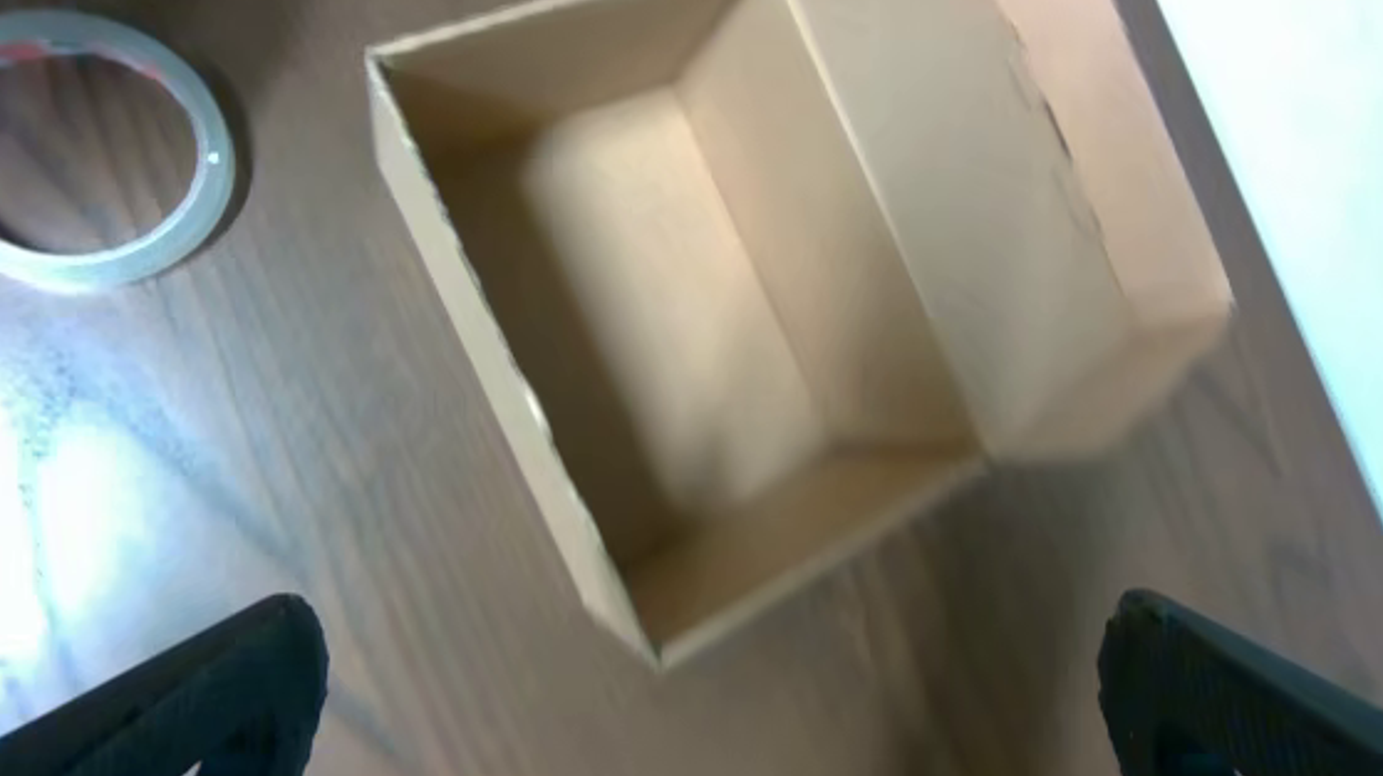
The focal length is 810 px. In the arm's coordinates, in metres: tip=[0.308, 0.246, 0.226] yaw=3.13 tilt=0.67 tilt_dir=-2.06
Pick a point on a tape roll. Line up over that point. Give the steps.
Tape roll: pixel (21, 35)
Spot straight below the gripper: (497, 539)
Error right in the picture ~ -0.171 m
Error up in the picture ~ 0.173 m
Picture right, in the arm's axes = (cos(yaw), sin(yaw)) = (cos(3.13), sin(3.13)) = (-1.000, 0.012)
Picture up, in the arm's axes = (-sin(yaw), cos(yaw)) = (-0.012, -1.000)
Move = error right * picture right + error up * picture up = -0.171 * (-1.000, 0.012) + 0.173 * (-0.012, -1.000) = (0.169, -0.175) m
Target = tip + move = (0.308, 0.246) + (0.169, -0.175) = (0.477, 0.071) m
Length of the move = sqrt(0.169**2 + (-0.175)**2) = 0.243 m
Lined up before moving (within 0.02 m)? 0.243 >= 0.02, so no
